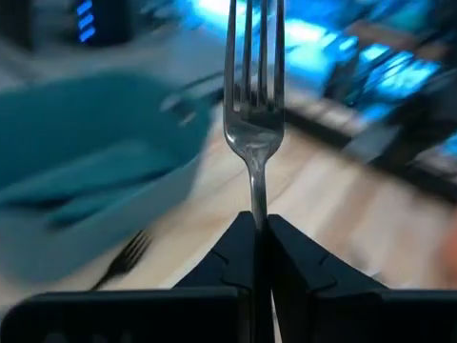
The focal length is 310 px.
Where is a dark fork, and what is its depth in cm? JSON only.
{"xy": [122, 265], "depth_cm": 31.5}
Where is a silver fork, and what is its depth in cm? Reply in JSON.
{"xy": [253, 117], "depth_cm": 10.9}
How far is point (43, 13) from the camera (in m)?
2.79
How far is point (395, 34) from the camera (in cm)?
165.2
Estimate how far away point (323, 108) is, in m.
0.70
